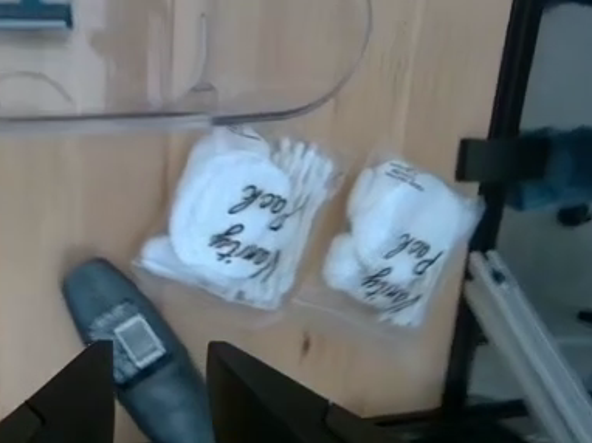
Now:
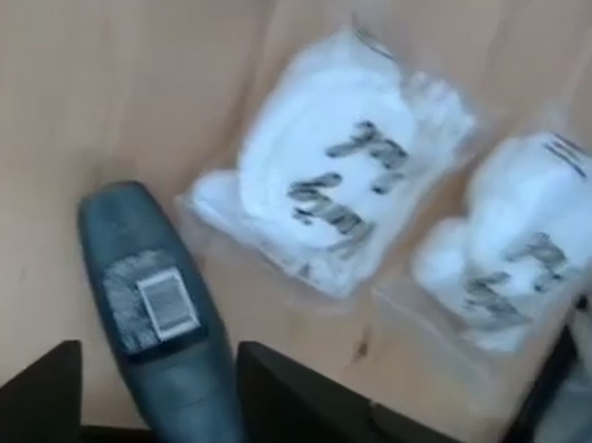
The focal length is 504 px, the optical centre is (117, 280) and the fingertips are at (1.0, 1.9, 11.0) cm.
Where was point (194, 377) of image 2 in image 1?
[171, 390]
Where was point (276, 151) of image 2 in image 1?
[192, 217]
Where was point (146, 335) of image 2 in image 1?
[128, 366]
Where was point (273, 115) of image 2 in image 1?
[185, 194]
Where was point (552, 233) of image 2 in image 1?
[412, 231]
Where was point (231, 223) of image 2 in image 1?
[175, 272]
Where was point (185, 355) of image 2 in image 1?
[160, 375]
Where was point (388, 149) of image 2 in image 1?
[271, 200]
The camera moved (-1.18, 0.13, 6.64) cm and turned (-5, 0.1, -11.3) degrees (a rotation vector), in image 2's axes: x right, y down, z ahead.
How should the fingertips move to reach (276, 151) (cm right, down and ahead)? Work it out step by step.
In image 1: (192, 217)
Lens distortion: small
With the camera's turn undone = (192, 217) rotated by (5, -0.1, 11.3) degrees = (208, 188)
Parallax in x = 208 - 276 = -68 px
Pixels from centre = 208 - 117 = 91 px
Depth = (focal length * move right - pixels from centre * move ahead) / parallax = (504 * (-1.18) - 91 * 6.64) / (-68) = (-594.72 - 604.24) / (-68) = -1198.96 / (-68) = 17.6 cm
Right of the camera = (x - centre x) * depth / focal length = (276 - 117) * 17.6 / 504 = 5.6 cm
Down from the camera = (y - centre y) * depth / focal length = (151 - 280) * 17.6 / 504 = -4.5 cm
Offset = (right, down, depth) - fingertips = (5.6, -4.5, 17.6) - (1.0, 1.9, 11.0) = (4.6, -6.4, 6.6) cm
Between the fingers? no
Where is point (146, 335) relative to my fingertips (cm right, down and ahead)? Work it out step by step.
In image 1: (128, 366)
Lens distortion: small
With the camera's turn undone = (128, 366) rotated by (5, -0.1, 11.3) degrees = (114, 322)
Parallax in x = 114 - 146 = -32 px
Pixels from centre = 114 - 117 = -3 px
Depth = (focal length * move right - pixels from centre * move ahead) / parallax = (504 * (-1.18) - (-3) * 6.64) / (-32) = (-594.72 - (-19.92)) / (-32) = -574.8 / (-32) = 18.0 cm
Right of the camera = (x - centre x) * depth / focal length = (146 - 117) * 18.0 / 504 = 1.0 cm
Down from the camera = (y - centre y) * depth / focal length = (335 - 280) * 18.0 / 504 = 2.0 cm
Offset = (right, down, depth) - fingertips = (1.0, 2.0, 18.0) - (1.0, 1.9, 11.0) = (0.0, 0.1, 7.0) cm
Between the fingers? no
